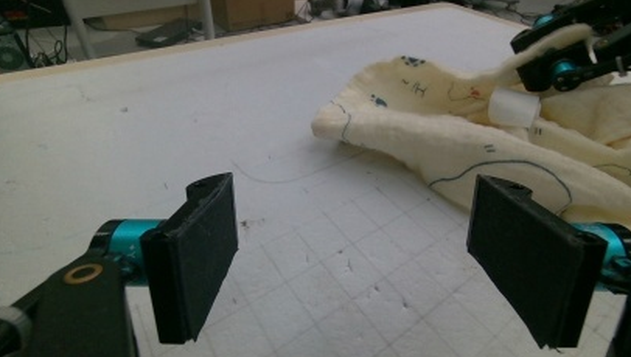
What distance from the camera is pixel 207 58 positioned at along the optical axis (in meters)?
0.342

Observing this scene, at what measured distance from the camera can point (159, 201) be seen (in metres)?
0.191

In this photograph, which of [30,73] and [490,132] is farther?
[30,73]

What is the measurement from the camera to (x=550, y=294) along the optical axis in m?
0.068

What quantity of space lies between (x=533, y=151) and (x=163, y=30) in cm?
235.3

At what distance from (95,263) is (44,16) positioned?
2.633 metres

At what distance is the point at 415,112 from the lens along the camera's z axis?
25.4cm

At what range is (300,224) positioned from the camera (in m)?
0.183

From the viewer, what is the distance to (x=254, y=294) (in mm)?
151

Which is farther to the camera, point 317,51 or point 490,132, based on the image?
point 317,51

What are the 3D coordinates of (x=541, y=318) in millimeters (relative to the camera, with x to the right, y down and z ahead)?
(48, 30, 70)

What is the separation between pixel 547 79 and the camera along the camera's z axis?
22.8 centimetres

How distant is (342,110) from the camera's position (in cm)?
23.0

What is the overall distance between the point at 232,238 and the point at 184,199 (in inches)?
4.28

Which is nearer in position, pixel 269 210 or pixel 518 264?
pixel 518 264

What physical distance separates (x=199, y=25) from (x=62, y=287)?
241.0cm

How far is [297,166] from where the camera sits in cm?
21.8

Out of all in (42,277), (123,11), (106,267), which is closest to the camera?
(106,267)

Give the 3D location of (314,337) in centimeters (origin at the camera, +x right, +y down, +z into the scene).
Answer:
(0.0, 6.5, 13.7)

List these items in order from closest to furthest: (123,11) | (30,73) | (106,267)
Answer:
(106,267) < (30,73) < (123,11)

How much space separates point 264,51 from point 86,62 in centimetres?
17.0

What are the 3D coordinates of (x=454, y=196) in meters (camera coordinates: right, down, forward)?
(0.083, 0.011, 0.200)

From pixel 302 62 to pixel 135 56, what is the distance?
0.166 metres
